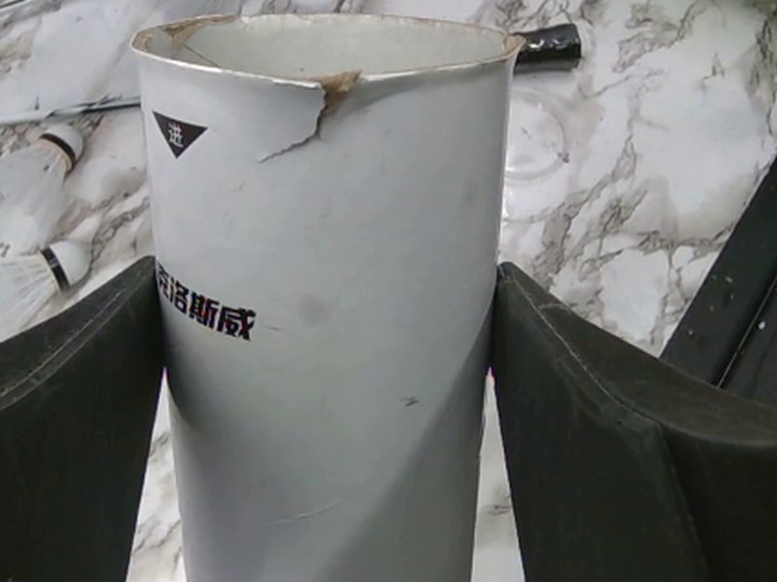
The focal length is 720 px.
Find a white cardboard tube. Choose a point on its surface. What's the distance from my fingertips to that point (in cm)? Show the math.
Where the fingertips would meet: at (331, 276), depth ≈ 14.9 cm
White cardboard tube: at (323, 290), depth ≈ 10.7 cm
Ahead = object depth - fingertip depth = 10.7 - 14.9 = -4.2 cm
Right of the fingertips ≈ 0.1 cm
Down from the fingertips ≈ -0.3 cm
Total distance = sqrt(ahead^2 + right^2 + down^2) = sqrt((-4.2)^2 + 0.1^2 + (-0.3)^2) = 4.2 cm
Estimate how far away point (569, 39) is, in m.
0.476
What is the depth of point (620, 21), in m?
0.513
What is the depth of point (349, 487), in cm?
11.7
